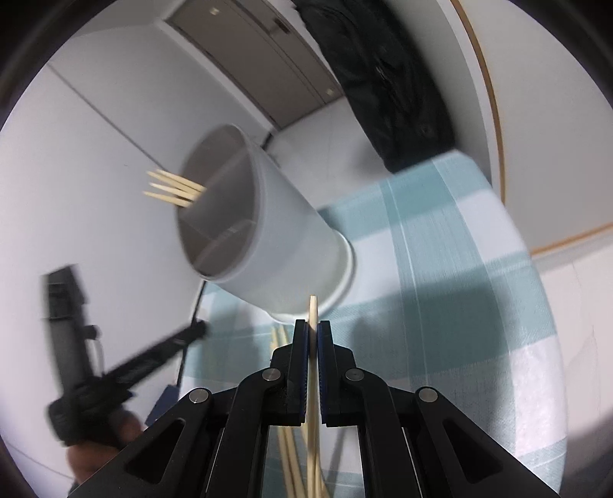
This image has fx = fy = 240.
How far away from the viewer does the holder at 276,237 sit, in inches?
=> Roughly 6.3 in
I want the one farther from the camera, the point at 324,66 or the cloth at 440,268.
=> The point at 324,66
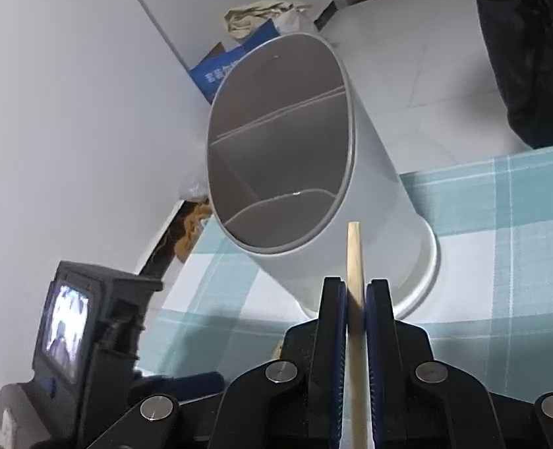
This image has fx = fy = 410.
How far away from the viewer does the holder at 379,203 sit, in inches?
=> Roughly 8.7 in
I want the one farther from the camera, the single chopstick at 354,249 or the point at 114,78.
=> The point at 114,78
